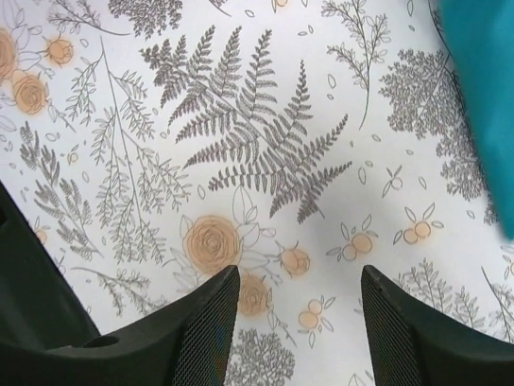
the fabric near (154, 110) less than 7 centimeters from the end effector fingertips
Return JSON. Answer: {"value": false}
